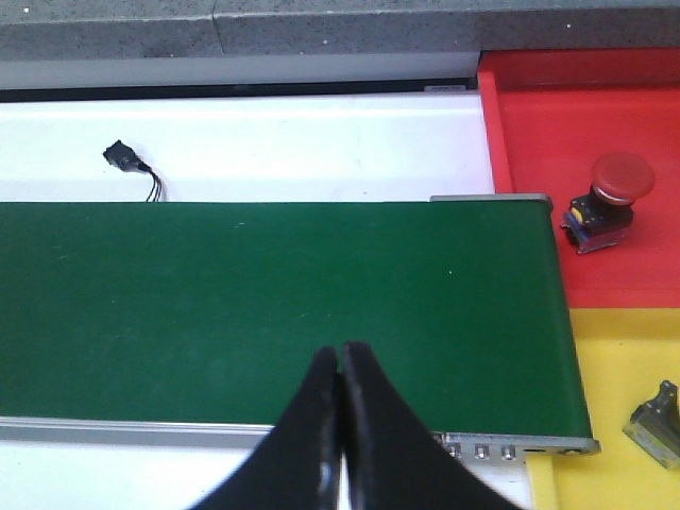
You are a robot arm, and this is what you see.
Does the left side of the frame lie nearer to the yellow tray at (629,347) than the right side does?

no

To move the red button at (622,174) to the centre of the picture, should it be slid right or left?

left

Panning which way, right or left, would be sensible if you want the yellow tray at (629,347) centred in the shot?

right

If the red button at (622,174) were dragged vertically to the bottom of the photo, would the bottom-left quarter contain it?

no

